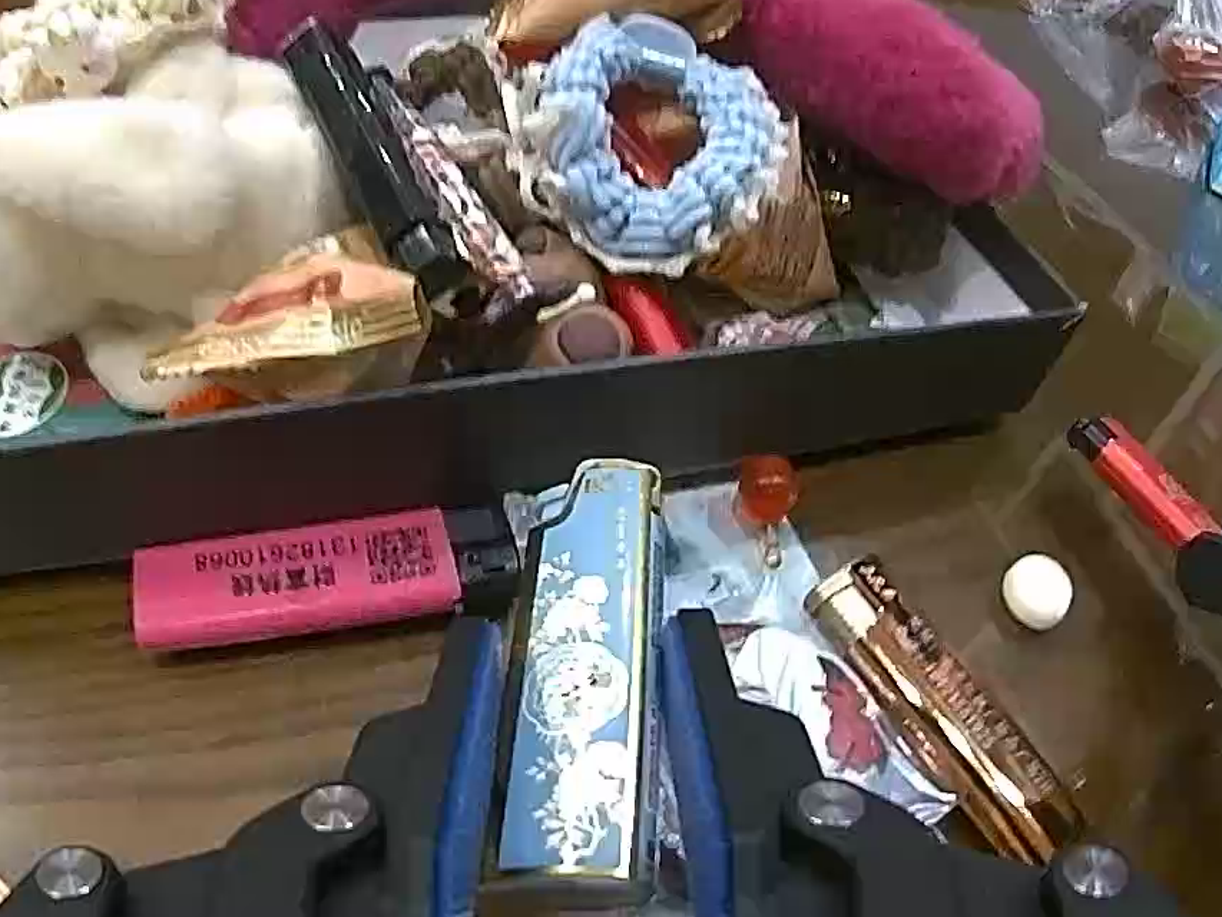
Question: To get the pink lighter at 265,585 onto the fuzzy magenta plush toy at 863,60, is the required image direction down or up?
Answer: Up

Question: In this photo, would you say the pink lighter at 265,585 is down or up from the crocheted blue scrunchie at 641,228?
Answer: Down

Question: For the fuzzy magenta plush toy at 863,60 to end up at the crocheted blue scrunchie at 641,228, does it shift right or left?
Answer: Left

